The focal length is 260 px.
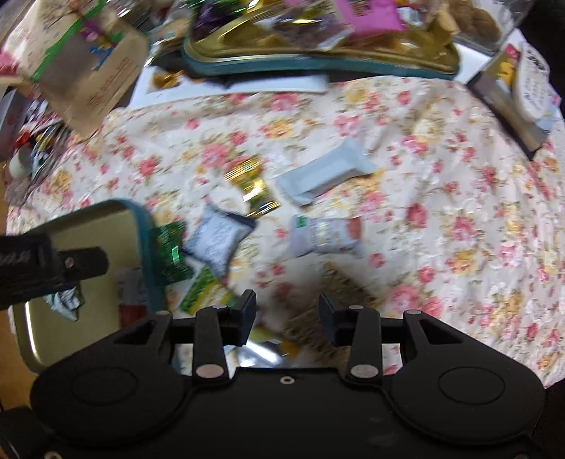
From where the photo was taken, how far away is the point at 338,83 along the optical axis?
0.222 meters

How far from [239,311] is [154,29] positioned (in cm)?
33.2

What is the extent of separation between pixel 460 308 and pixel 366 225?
125mm

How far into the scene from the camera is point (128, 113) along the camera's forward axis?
0.242 meters

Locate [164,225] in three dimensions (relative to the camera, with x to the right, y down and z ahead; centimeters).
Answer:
(-12.2, -0.7, 23.8)

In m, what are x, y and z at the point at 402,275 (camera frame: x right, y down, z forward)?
(0.098, 0.038, 0.213)

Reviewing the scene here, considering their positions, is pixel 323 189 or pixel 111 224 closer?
pixel 323 189

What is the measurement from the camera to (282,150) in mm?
235

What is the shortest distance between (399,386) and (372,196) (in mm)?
193

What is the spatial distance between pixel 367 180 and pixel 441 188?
75 mm

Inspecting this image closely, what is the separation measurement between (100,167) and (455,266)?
397mm

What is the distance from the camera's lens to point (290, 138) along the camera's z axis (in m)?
0.236

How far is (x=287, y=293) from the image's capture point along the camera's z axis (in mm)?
221

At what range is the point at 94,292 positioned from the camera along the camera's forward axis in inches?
9.27

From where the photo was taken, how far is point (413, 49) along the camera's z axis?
0.208m

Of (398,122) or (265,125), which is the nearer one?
(398,122)

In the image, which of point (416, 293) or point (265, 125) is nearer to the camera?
point (416, 293)

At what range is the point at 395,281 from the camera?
0.699ft

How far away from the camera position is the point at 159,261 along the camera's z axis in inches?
8.85

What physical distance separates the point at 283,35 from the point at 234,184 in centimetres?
14.2

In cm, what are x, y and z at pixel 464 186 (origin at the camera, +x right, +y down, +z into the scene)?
(17.4, -4.4, 21.6)
